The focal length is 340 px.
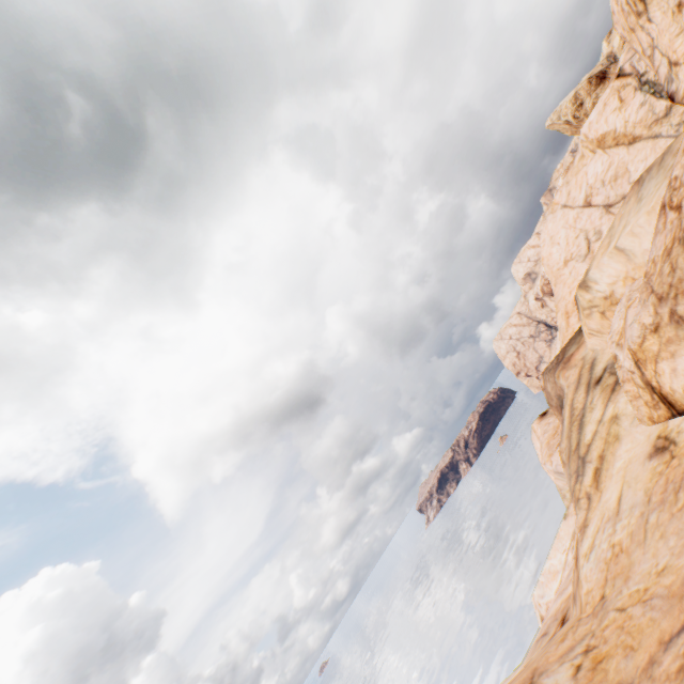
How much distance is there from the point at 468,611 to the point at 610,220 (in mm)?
90143

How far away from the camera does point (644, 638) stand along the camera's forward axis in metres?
4.13

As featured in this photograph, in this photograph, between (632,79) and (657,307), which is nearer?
(657,307)

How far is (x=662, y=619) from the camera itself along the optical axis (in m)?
4.07

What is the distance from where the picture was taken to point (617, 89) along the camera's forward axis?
16562mm

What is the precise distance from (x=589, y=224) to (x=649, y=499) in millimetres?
19458

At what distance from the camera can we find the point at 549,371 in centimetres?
1559

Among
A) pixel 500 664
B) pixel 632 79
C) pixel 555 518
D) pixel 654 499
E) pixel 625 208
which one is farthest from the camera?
pixel 555 518

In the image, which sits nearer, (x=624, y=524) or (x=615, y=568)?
(x=615, y=568)

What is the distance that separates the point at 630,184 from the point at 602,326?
1186cm

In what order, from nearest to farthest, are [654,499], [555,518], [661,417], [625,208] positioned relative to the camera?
[654,499], [661,417], [625,208], [555,518]

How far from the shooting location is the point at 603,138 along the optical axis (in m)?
17.9

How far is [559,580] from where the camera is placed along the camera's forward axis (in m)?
16.8

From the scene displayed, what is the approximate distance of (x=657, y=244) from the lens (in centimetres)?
705

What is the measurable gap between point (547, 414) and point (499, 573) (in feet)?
209

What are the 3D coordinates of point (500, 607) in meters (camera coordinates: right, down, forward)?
(29.93, 50.09, 64.50)

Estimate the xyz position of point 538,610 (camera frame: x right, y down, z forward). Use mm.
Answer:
(10152, 13914, 17703)

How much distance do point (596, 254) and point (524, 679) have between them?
33.8 feet

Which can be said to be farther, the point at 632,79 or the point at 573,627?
the point at 632,79

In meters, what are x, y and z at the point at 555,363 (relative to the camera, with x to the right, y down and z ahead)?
(9.60, 0.99, 15.39)

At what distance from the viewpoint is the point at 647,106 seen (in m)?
15.2

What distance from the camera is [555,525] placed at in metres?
64.3

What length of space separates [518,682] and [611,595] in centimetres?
225
